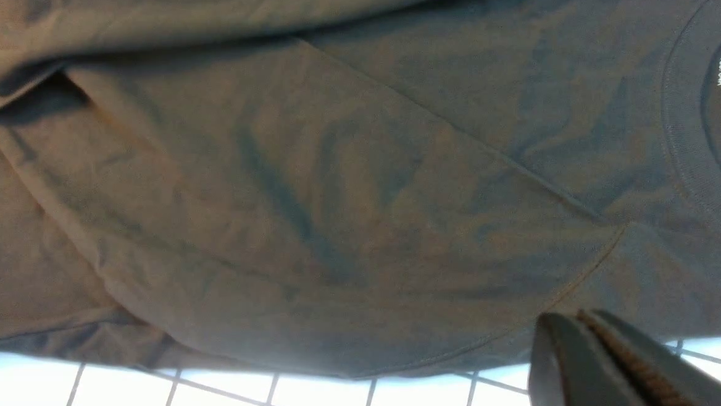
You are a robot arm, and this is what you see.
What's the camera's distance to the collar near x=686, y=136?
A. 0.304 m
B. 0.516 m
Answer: A
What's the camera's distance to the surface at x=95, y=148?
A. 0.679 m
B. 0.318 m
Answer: B
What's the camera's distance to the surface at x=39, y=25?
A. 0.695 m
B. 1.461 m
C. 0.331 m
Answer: C
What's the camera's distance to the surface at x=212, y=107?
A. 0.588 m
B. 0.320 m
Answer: B
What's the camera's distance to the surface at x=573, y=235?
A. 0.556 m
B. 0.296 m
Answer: B
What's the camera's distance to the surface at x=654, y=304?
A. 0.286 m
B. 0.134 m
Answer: A
